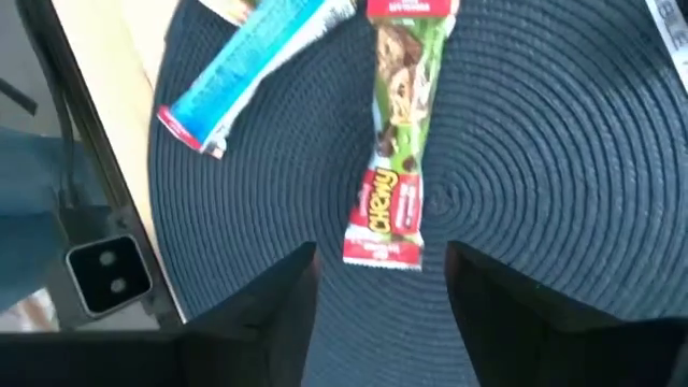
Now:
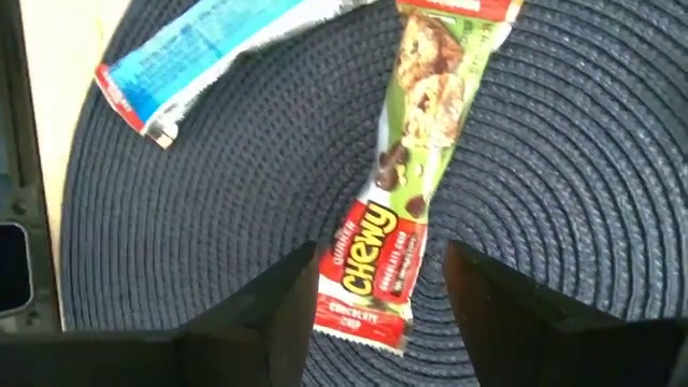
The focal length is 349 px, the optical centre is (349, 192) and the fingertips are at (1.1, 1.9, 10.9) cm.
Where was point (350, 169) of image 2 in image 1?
[358, 146]
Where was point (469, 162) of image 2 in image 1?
[444, 123]
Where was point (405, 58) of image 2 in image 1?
[382, 58]
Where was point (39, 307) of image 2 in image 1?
[157, 292]
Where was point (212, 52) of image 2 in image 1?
[241, 82]
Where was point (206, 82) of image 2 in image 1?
[241, 104]
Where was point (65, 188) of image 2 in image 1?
[150, 202]
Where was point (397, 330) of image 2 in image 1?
[414, 254]
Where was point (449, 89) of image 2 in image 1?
[418, 76]
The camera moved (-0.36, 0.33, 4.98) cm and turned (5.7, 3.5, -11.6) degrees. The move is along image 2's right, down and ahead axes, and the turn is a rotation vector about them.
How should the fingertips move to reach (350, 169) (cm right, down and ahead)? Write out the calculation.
In image 1: (358, 146)
Lens distortion: small, but the shift is too small to rely on once the turn is undone
Depth ≈ 14.3 cm
Right of the camera = (x − centre x) × depth / focal length = (350 − 349) × 14.3 / 349 = 0.0 cm
Down from the camera = (y − centre y) × depth / focal length = (169 − 192) × 14.3 / 349 = -0.9 cm
From the fingertips = (right, down, depth) − fingertips = (0.0, -0.9, 14.3) − (1.1, 1.9, 10.9) = (-1.1, -2.8, 3.4) cm
Would closing now pinch that exact spot? no
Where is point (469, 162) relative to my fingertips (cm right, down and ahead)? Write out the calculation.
In image 1: (444, 123)
Lens distortion: small
With the camera's turn undone = (444, 123) rotated by (-5.7, -3.5, 11.6) degrees = (429, 177)
Disparity in x = 429 − 469 = -40 px
Pixels from centre = 429 − 349 = 80 px
Depth = (focal length × move right − pixels from centre × move ahead) / disparity = (349 × (-0.36) − 80 × 4.98) / (-40) = (-125.64 − 398.4) / (-40) = -524.04 / (-40) = 13.1 cm
Right of the camera = (x − centre x) × depth / focal length = (469 − 349) × 13.1 / 349 = 4.5 cm
Down from the camera = (y − centre y) × depth / focal length = (162 − 192) × 13.1 / 349 = -1.1 cm
From the fingertips = (right, down, depth) − fingertips = (4.5, -1.1, 13.1) − (1.1, 1.9, 10.9) = (3.4, -3.0, 2.2) cm
Would closing now pinch that exact spot? no
